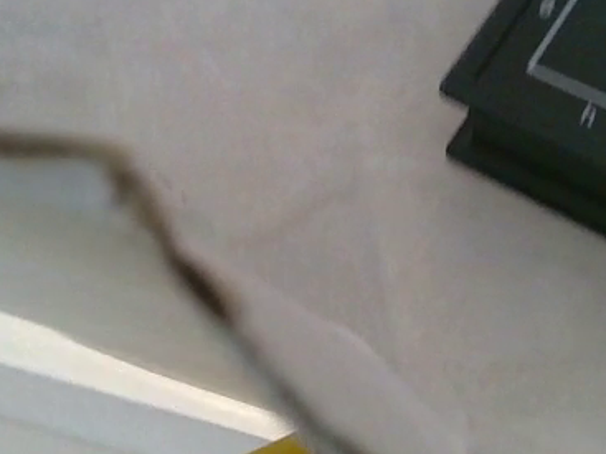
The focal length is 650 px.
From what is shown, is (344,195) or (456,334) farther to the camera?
(344,195)

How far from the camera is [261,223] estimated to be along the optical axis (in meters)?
0.22

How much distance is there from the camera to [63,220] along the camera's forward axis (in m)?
0.24

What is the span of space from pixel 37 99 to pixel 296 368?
0.505ft

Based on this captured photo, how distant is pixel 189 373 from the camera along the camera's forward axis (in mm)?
209

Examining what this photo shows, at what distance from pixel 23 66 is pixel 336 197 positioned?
0.15 meters

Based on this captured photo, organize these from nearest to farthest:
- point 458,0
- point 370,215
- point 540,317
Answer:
point 540,317, point 370,215, point 458,0

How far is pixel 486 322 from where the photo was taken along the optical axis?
0.625 feet

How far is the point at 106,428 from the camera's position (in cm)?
21.2

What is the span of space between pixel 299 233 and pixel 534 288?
0.08 m

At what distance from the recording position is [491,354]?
0.614ft

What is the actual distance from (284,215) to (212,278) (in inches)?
1.25

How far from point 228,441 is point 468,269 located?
0.294 feet

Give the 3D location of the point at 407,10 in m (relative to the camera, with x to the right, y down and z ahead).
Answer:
(0.039, -0.080, 0.236)

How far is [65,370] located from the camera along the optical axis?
22.0 centimetres

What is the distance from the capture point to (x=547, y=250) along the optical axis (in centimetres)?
19.3

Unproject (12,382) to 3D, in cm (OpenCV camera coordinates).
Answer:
(-9.6, 5.2, 22.4)

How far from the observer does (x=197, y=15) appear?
260 millimetres

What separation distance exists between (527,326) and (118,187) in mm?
149

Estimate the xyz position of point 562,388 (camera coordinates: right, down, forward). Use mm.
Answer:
(73, 46, 179)

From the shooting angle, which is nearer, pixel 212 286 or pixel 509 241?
pixel 509 241

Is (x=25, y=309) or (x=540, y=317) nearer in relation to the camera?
(x=540, y=317)

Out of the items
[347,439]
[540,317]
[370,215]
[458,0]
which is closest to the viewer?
[347,439]
